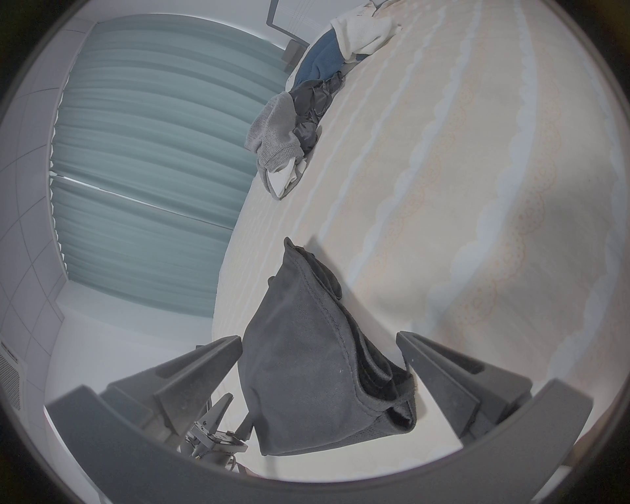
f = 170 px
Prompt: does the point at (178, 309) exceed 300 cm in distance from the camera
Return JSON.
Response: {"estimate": false}

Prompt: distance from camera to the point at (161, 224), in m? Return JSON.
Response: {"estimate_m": 1.331}

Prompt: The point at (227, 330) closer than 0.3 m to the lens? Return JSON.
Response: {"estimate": false}

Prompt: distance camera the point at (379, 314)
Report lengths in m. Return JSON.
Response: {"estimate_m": 0.120}

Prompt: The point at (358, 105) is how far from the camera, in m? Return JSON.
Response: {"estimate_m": 0.215}

